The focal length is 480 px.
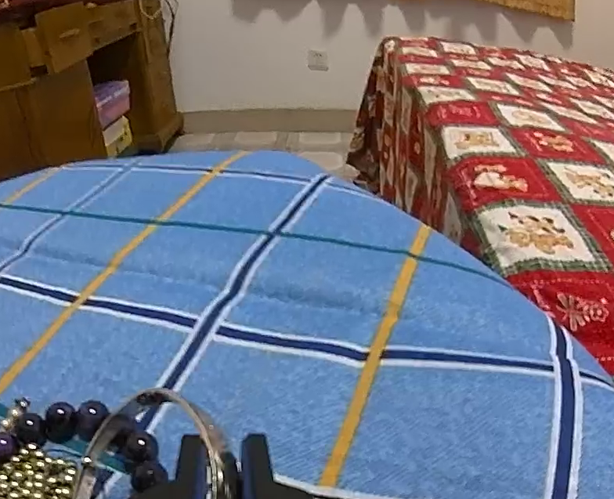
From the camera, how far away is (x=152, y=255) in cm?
26.8

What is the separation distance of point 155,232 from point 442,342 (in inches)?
7.34

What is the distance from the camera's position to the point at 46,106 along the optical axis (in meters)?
1.077

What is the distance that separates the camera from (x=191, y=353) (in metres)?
0.206

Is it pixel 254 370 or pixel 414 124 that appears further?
pixel 414 124

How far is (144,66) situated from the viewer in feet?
5.764

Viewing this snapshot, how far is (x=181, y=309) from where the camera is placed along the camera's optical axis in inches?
9.01

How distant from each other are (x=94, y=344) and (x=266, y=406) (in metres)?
0.094

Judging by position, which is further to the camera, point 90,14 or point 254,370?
point 90,14

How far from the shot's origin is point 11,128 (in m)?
1.048

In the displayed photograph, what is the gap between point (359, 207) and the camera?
306 mm

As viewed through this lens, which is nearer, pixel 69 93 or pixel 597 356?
pixel 597 356

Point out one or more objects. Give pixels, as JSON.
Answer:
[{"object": "thin silver bangle", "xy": [153, 482]}]

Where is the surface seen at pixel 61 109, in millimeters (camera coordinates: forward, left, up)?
(1150, 642, 406)

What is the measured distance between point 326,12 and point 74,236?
6.507 feet

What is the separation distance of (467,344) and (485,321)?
0.80 inches

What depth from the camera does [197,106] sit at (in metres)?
2.234

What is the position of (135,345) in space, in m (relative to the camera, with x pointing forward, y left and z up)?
(0.210, 0.080, -0.044)
